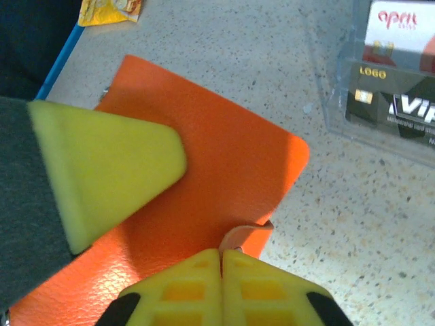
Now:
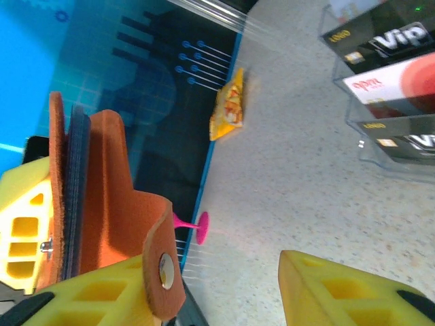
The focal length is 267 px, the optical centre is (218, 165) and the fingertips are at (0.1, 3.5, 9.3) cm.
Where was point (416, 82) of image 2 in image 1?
out of view
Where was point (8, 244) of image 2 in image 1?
out of view
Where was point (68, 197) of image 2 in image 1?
out of view
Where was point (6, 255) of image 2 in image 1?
out of view
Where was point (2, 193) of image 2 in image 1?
out of view
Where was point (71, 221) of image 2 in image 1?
out of view
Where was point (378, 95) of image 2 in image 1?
[394, 38]
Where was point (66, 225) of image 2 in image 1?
out of view
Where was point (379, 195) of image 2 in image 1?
[318, 148]
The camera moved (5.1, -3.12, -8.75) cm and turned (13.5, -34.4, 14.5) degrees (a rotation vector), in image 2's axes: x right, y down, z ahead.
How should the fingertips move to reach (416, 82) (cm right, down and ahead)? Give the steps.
Same point in image 1: out of view, so can't triangulate
Estimated depth ≈ 15.1 cm
Right of the camera = (x - centre x) × depth / focal length = (416 - 218) × 15.1 / 267 = 11.2 cm
Down from the camera = (y - centre y) × depth / focal length = (82 - 165) × 15.1 / 267 = -4.7 cm
Offset = (right, down, depth) - fingertips = (11.2, -4.7, 15.1) - (0.1, 3.5, 9.3) = (11.1, -8.2, 5.8) cm
Would closing now pinch that exact spot? no
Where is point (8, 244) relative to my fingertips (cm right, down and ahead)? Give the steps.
Same point in image 1: out of view, so can't triangulate
Estimated depth ≈ 11.3 cm
Right of the camera = (x - centre x) × depth / focal length = (8 - 218) × 11.3 / 267 = -8.9 cm
Down from the camera = (y - centre y) × depth / focal length = (244 - 165) × 11.3 / 267 = 3.3 cm
Offset = (right, down, depth) - fingertips = (-8.9, 3.3, 11.3) - (0.1, 3.5, 9.3) = (-9.0, -0.2, 2.0) cm
Would closing now pinch that exact spot? no
